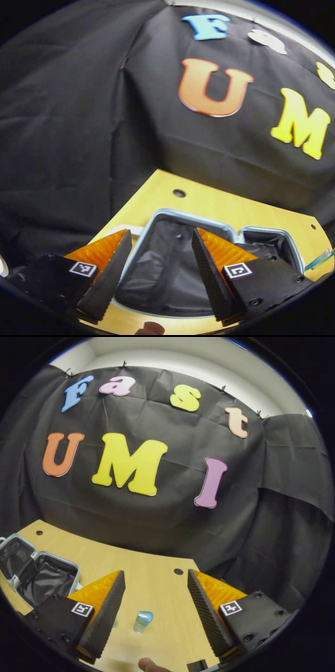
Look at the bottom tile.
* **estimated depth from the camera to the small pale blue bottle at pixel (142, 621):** 25.4 cm
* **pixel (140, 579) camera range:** 59.3 cm
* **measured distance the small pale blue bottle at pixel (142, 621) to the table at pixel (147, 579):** 36.9 cm
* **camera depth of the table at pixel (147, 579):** 61.3 cm
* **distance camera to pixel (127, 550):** 80.7 cm
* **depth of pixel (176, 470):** 78.2 cm
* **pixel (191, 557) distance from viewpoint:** 93.1 cm
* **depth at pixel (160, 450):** 74.9 cm
